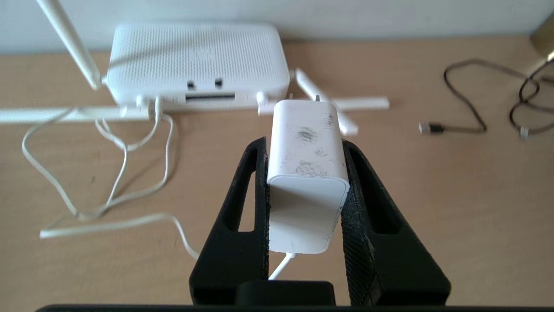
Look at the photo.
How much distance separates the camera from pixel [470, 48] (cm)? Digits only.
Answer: 50
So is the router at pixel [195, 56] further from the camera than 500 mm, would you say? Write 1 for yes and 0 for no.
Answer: 0
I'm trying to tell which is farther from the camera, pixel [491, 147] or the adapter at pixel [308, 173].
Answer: pixel [491, 147]
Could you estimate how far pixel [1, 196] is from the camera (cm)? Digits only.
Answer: 27
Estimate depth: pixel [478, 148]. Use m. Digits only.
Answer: 0.37
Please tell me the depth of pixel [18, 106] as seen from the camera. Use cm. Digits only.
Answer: 32
